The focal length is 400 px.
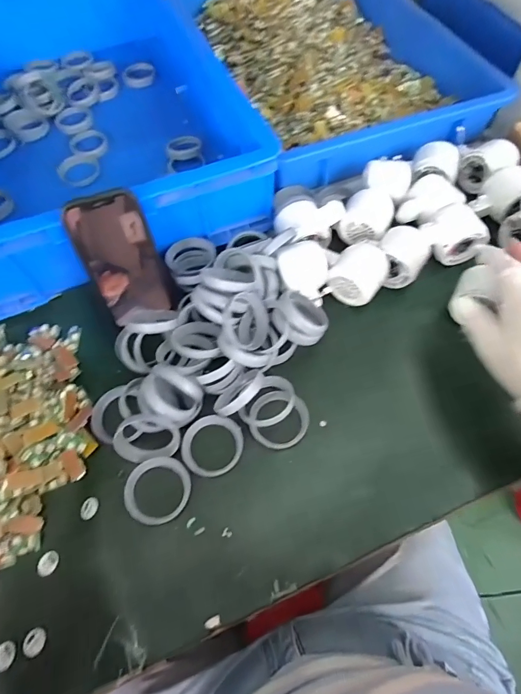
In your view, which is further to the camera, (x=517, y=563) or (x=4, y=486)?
(x=517, y=563)

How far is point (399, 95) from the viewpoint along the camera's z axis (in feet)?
2.19

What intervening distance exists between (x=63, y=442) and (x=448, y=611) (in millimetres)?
461

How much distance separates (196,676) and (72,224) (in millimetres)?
507

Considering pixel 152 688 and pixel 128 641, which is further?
pixel 152 688

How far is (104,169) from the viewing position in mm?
627

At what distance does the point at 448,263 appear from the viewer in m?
0.50

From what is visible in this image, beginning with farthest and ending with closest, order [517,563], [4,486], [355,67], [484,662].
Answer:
[517,563] → [355,67] → [484,662] → [4,486]

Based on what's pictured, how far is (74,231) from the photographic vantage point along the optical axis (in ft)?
1.32

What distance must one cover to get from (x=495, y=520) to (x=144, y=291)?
105.9 cm

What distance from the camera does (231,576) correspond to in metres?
0.36

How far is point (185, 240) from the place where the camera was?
50.9cm

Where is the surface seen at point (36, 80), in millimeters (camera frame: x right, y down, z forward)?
(-390, -465, 698)

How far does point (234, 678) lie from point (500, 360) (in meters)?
0.42

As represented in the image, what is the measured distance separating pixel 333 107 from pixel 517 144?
0.850ft

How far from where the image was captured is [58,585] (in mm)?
357

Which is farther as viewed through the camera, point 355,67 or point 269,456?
point 355,67

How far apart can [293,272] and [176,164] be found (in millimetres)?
300

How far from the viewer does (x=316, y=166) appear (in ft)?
1.77

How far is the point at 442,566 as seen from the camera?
1.581 ft

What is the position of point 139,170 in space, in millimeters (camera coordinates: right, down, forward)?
(-191, -280, 634)

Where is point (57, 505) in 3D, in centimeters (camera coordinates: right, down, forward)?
(-19.5, 15.3, 38.6)

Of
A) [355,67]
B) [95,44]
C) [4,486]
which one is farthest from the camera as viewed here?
[95,44]
